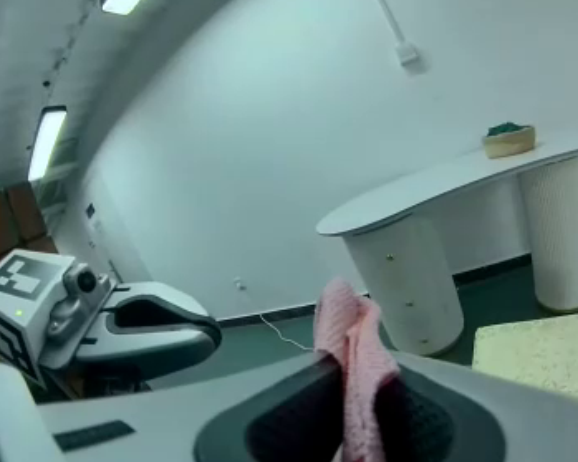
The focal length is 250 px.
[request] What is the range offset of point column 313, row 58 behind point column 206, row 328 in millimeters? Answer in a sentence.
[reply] Along the optical axis, point column 313, row 58 lies beyond point column 206, row 328 by 1034 millimeters.
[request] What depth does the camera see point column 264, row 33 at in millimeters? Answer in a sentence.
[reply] The scene depth at point column 264, row 33 is 1283 millimeters.
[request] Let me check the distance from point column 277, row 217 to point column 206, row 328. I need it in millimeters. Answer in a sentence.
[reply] Going straight from point column 277, row 217 to point column 206, row 328 covers 1524 millimeters.
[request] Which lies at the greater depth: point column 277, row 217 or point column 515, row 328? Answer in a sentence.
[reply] Comparing how far point column 277, row 217 and point column 515, row 328 are from the camera, the farther is point column 277, row 217.
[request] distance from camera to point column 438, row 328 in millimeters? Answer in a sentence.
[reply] As far as I can tell, point column 438, row 328 is 908 millimeters from the camera.
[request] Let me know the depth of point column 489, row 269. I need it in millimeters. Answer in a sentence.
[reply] Seen from the camera, point column 489, row 269 lies at a depth of 1153 millimeters.
